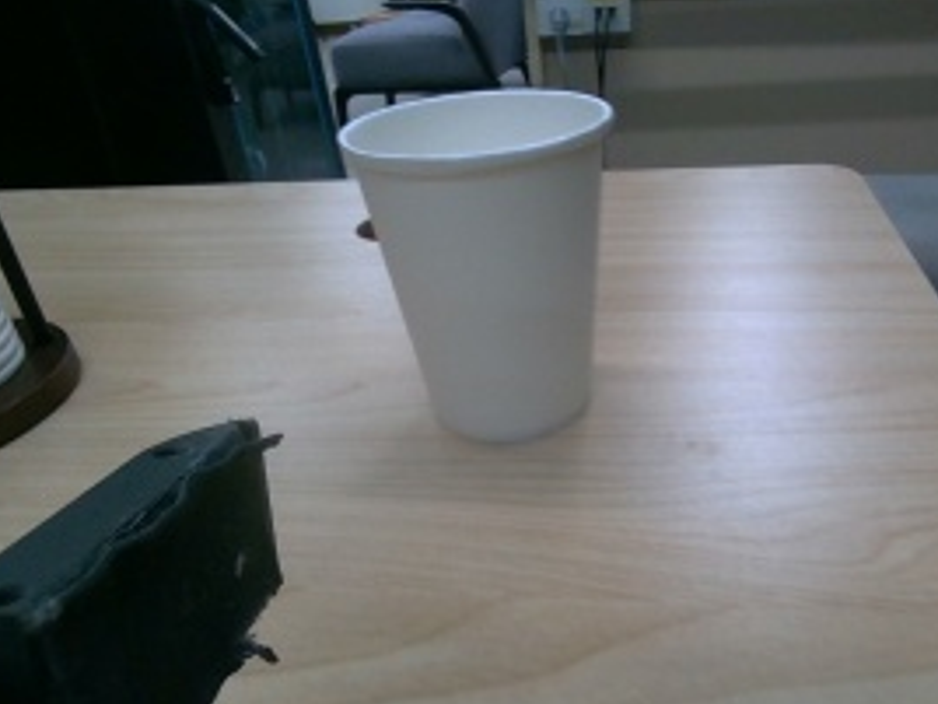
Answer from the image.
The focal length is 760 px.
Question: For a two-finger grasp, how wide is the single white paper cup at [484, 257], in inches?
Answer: 2.3 in.

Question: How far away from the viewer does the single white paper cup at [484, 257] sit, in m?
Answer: 0.197 m.

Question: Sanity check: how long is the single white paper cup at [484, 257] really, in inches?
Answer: 4.3 in.

